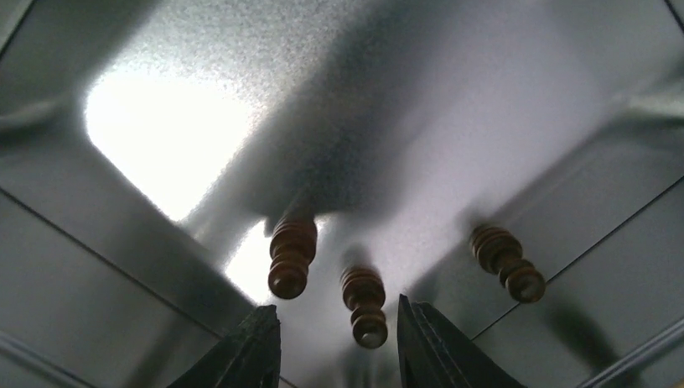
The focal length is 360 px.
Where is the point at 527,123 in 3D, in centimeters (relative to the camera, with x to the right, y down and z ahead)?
(6.0, -2.3, 11.6)

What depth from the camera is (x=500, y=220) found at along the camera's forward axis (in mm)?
127

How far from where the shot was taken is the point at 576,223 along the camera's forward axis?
0.422 ft

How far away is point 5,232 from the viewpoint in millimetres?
120

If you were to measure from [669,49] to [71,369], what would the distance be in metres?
0.238

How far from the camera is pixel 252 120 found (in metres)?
0.111

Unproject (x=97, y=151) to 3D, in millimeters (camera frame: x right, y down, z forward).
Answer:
(-77, -13, 112)

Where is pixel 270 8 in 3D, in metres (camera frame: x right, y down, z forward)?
(-0.020, -0.052, 0.101)

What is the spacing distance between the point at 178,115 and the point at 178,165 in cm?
1.6

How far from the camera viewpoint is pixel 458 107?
0.371 feet

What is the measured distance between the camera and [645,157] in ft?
0.397

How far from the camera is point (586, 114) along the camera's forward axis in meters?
0.115

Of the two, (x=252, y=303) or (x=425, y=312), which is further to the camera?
(x=252, y=303)

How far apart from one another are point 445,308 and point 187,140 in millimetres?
111

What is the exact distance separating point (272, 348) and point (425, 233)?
0.219 ft

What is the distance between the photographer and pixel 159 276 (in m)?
0.127

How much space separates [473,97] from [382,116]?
0.094 feet

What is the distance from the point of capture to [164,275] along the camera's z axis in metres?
0.127

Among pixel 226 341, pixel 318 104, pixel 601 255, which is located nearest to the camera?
pixel 226 341

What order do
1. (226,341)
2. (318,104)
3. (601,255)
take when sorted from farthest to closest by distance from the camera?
(601,255) > (318,104) > (226,341)

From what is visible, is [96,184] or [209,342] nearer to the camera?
[96,184]

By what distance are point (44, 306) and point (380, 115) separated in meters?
0.141

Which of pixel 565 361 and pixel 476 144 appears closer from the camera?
pixel 476 144
